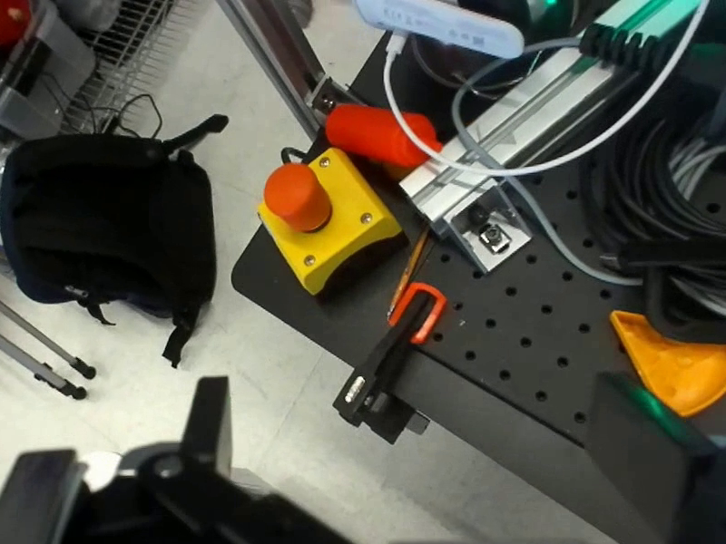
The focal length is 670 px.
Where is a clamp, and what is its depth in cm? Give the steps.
Pixel: (368, 406)
Opposite edges: (364, 423), (445, 298)
Apparent size = sqrt((445 - 364)^2 + (423 - 298)^2) = 149 px
Physical size: about 11.1 cm
Distance = focal length * physical size / apparent size = 670 * 11.1 / 149 = 49.9 cm
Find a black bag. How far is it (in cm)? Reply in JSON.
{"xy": [106, 200], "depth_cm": 132.5}
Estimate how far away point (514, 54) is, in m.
0.414
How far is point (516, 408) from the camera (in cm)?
45.0
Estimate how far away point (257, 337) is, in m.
1.412
